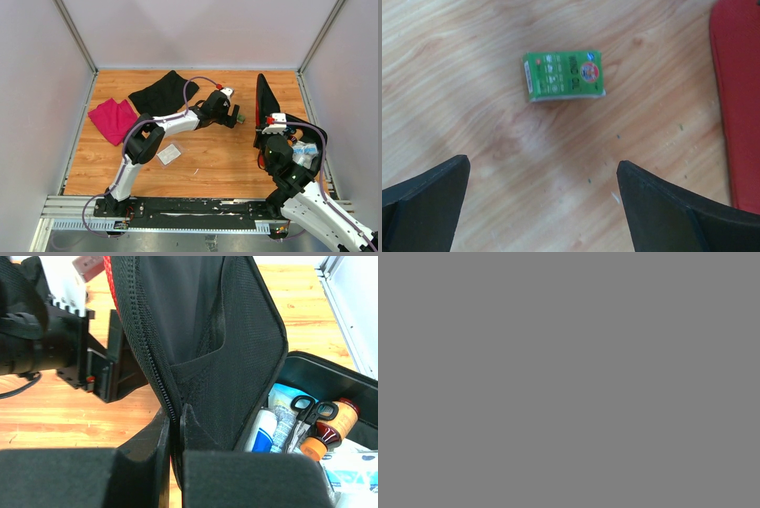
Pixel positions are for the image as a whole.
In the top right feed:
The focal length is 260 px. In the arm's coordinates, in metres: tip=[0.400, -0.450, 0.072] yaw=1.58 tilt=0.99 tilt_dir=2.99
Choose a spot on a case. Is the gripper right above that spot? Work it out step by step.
Case: at (758, 93)
Spot straight below the gripper: (526, 162)
Gap right in the picture ≈ 0.186 m
Gap up in the picture ≈ 0.059 m
Picture right, in the arm's axes = (cos(yaw), sin(yaw)) = (cos(1.58), sin(1.58)) = (-0.009, 1.000)
Picture up, in the arm's axes = (-sin(yaw), cos(yaw)) = (-1.000, -0.009)
Move = gap right × picture right + gap up × picture up = 0.186 × (-0.009, 1.000) + 0.059 × (-1.000, -0.009) = (-0.061, 0.185) m
New position = tip + move = (0.400, -0.450) + (-0.061, 0.185) = (0.339, -0.265) m
Distance to move = √((-0.061)² + 0.185²) = 0.195 m
Lined up (within 0.02 m)? 0.195 ≥ 0.02, so no
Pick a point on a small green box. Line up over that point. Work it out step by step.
Small green box: at (562, 75)
Spot straight below the gripper: (526, 162)
Gap right in the picture ≈ 0.022 m
Gap up in the picture ≈ 0.064 m
Picture right, in the arm's axes = (cos(yaw), sin(yaw)) = (cos(1.58), sin(1.58)) = (-0.009, 1.000)
Picture up, in the arm's axes = (-sin(yaw), cos(yaw)) = (-1.000, -0.009)
Move = gap right × picture right + gap up × picture up = 0.022 × (-0.009, 1.000) + 0.064 × (-1.000, -0.009) = (-0.064, 0.021) m
New position = tip + move = (0.400, -0.450) + (-0.064, 0.021) = (0.336, -0.429) m
Distance to move = √((-0.064)² + 0.021²) = 0.067 m
Lined up already (within 0.02 m)? 0.067 ≥ 0.02, so no
